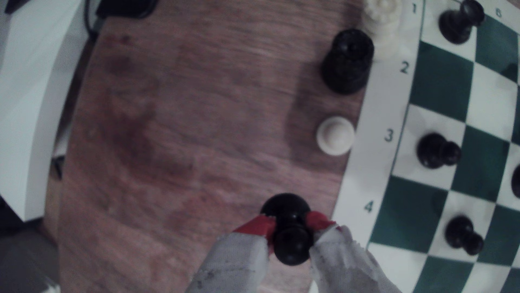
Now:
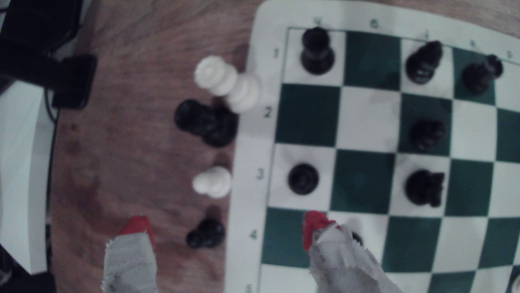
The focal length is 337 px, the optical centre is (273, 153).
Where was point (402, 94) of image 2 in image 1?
[518, 86]
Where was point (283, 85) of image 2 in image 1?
[420, 42]
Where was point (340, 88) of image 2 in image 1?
[473, 63]
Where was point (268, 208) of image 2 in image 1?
[391, 177]
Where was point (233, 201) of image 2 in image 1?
[351, 162]
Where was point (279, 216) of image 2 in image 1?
[401, 188]
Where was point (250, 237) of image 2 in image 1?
[364, 209]
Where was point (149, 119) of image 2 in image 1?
[248, 43]
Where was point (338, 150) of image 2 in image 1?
[466, 127]
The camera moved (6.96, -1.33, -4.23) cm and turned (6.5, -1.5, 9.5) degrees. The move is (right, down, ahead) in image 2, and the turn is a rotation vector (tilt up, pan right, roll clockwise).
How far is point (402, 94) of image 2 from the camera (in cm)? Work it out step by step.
In image 1: (518, 86)
Lens distortion: too large to triangulate
Depth by eye ~ 18.9 cm
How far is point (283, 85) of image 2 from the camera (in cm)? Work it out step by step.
In image 1: (420, 42)
Lens distortion: too large to triangulate
Depth by eye ~ 20.2 cm
